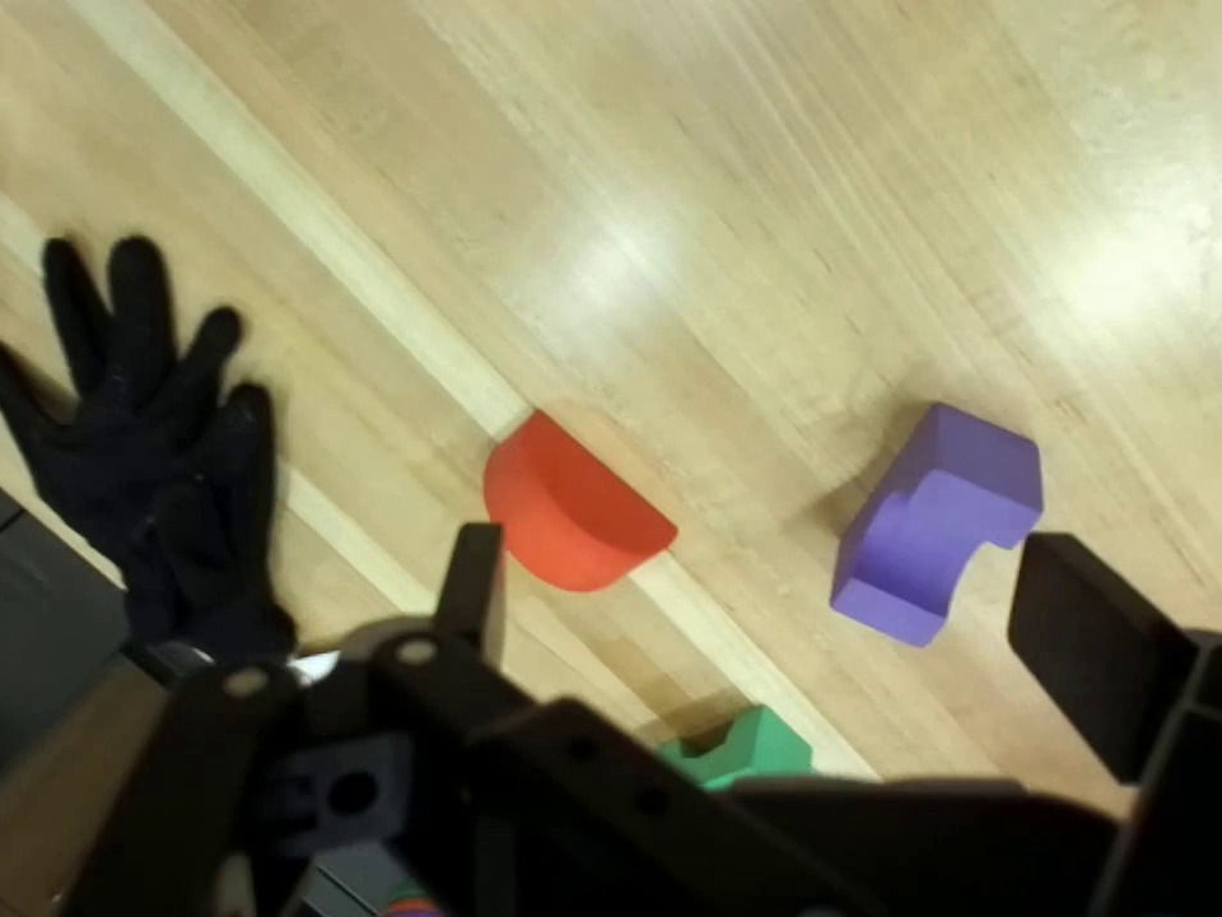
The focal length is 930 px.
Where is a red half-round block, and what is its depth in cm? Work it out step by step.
Pixel: (573, 502)
Edge pixels: (490, 452), (630, 572)
Span in the image = sqrt((630 - 490)^2 + (572 - 452)^2) = 184 px
True span: about 7.5 cm
Distance from the camera = focal length * true span / span in the image = 930 * 7.5 / 184 = 37.9 cm
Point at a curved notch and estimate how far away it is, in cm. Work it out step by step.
Pixel: (936, 522)
Edge pixels: (872, 627), (1006, 430)
Span in the image = sqrt((1006 - 872)^2 + (627 - 430)^2) = 238 px
True span: about 8.1 cm
Distance from the camera = focal length * true span / span in the image = 930 * 8.1 / 238 = 31.7 cm
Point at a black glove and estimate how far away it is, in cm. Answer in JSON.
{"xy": [161, 473], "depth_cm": 42.3}
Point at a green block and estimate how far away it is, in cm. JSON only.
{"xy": [751, 752], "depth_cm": 42.1}
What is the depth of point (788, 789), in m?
0.095
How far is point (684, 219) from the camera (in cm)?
31.0
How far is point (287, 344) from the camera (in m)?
0.402
